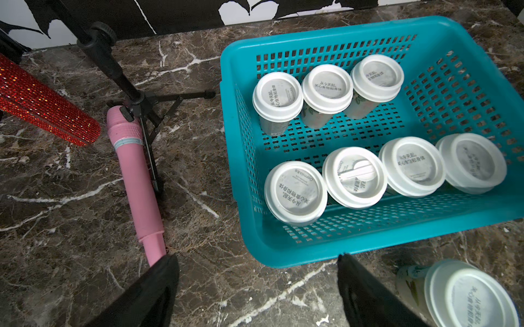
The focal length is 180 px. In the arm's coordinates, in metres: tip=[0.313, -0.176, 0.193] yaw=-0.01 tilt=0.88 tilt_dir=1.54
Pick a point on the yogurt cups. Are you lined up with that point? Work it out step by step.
Yogurt cups: pixel (295, 192)
Where the gripper would land if it went straight down: (255, 255)
Error right in the image ~ 0.045 m
Error up in the image ~ 0.057 m
Image right, in the arm's axes = (cos(yaw), sin(yaw)) = (cos(-0.01), sin(-0.01)) = (1.000, -0.010)
Image up, in the arm's axes = (-sin(yaw), cos(yaw)) = (0.010, 1.000)
Move = error right * image right + error up * image up = 0.045 * (1.000, -0.010) + 0.057 * (0.010, 1.000) = (0.046, 0.057) m
Target = tip + move = (0.313, -0.176) + (0.046, 0.057) = (0.359, -0.119) m
Length of the move = sqrt(0.046**2 + 0.057**2) = 0.073 m
Lined up (within 0.02 m)? 0.073 >= 0.02, so no
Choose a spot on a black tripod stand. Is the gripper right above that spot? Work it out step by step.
Black tripod stand: pixel (114, 68)
Where the gripper would land if it went straight down: (255, 255)
Error right in the image ~ -0.157 m
Error up in the image ~ 0.175 m
Image right, in the arm's axes = (cos(yaw), sin(yaw)) = (cos(-0.01), sin(-0.01)) = (1.000, -0.010)
Image up, in the arm's axes = (-sin(yaw), cos(yaw)) = (0.010, 1.000)
Move = error right * image right + error up * image up = -0.157 * (1.000, -0.010) + 0.175 * (0.010, 1.000) = (-0.155, 0.177) m
Target = tip + move = (0.313, -0.176) + (-0.155, 0.177) = (0.158, 0.001) m
Length of the move = sqrt((-0.155)**2 + 0.177**2) = 0.235 m
Lined up (within 0.02 m)? 0.235 >= 0.02, so no
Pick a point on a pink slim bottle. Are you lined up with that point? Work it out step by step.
Pink slim bottle: pixel (133, 169)
Where the gripper would land if it went straight down: (255, 255)
Error right in the image ~ -0.173 m
Error up in the image ~ 0.099 m
Image right, in the arm's axes = (cos(yaw), sin(yaw)) = (cos(-0.01), sin(-0.01)) = (1.000, -0.010)
Image up, in the arm's axes = (-sin(yaw), cos(yaw)) = (0.010, 1.000)
Move = error right * image right + error up * image up = -0.173 * (1.000, -0.010) + 0.099 * (0.010, 1.000) = (-0.172, 0.101) m
Target = tip + move = (0.313, -0.176) + (-0.172, 0.101) = (0.141, -0.075) m
Length of the move = sqrt((-0.172)**2 + 0.101**2) = 0.199 m
Lined up (within 0.02 m)? 0.199 >= 0.02, so no
